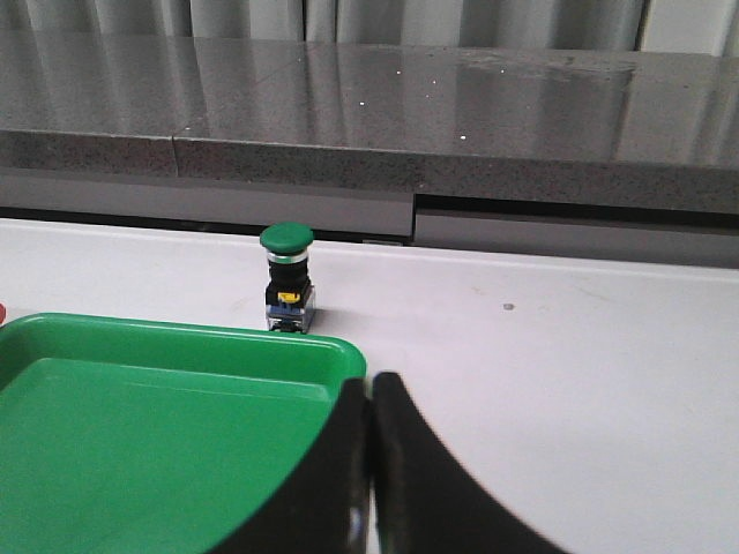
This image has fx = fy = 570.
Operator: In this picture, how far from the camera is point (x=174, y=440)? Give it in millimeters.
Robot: 333 mm
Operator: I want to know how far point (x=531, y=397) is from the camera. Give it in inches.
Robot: 14.6 in
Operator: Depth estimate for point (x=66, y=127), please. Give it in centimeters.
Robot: 54.6 cm
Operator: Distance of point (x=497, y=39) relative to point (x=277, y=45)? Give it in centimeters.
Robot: 39.4 cm
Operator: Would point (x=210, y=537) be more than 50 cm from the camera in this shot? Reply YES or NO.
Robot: NO
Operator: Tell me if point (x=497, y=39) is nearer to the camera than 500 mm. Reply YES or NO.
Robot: NO
